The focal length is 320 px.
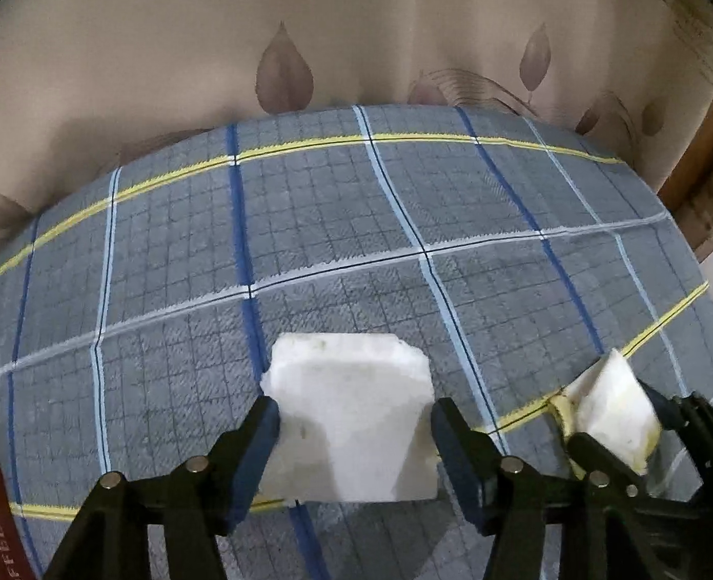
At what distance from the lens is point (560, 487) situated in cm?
6.2

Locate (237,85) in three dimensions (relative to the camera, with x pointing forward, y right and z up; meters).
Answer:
(0.198, -0.093, 0.164)

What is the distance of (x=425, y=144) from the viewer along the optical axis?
0.238m

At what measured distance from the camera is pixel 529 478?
0.063 metres

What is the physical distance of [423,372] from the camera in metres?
0.127

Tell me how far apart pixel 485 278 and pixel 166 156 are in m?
0.251

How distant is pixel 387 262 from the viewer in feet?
0.599

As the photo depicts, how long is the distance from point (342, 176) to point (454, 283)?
0.107m

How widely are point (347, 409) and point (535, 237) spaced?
186 millimetres

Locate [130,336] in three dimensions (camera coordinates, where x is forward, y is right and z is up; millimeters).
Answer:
(147, -131, -24)

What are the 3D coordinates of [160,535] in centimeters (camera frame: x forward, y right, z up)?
(9.6, -9.8, -11.8)

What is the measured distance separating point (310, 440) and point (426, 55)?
0.301 metres

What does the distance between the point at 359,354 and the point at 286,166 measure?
0.498 ft

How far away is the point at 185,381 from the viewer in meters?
0.139

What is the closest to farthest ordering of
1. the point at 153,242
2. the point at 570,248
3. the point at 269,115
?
the point at 153,242, the point at 570,248, the point at 269,115

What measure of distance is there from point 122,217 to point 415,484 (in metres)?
0.251

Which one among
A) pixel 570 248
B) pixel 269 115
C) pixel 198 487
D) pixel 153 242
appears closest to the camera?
pixel 198 487

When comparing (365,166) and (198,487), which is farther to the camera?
(365,166)

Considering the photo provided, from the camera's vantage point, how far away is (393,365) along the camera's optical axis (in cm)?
12.7

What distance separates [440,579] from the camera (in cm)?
9.7

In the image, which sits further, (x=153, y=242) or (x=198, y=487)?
(x=153, y=242)

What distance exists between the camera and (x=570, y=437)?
0.124m
